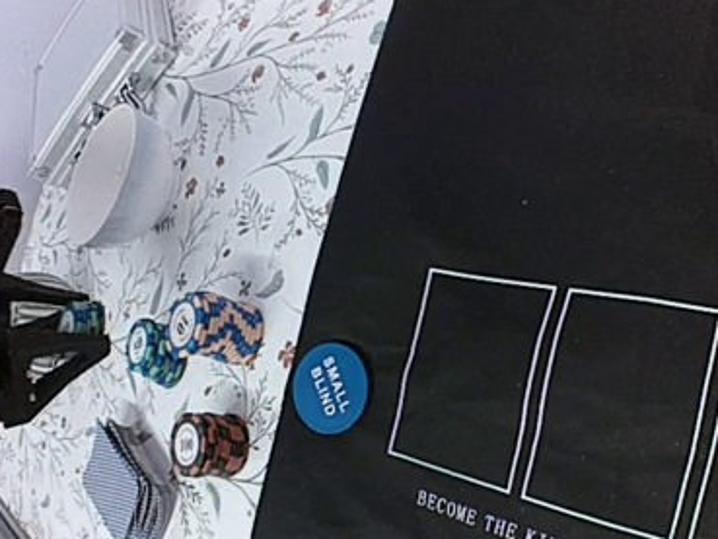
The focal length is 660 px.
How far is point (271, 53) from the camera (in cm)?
47.1
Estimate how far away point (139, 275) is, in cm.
52.0
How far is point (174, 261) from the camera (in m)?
0.49
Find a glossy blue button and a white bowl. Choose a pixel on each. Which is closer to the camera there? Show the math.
Glossy blue button: pixel (331, 378), depth ~ 34.9 cm
White bowl: pixel (123, 185), depth ~ 43.8 cm
Comparison: 34.9 < 43.8
Closer: glossy blue button
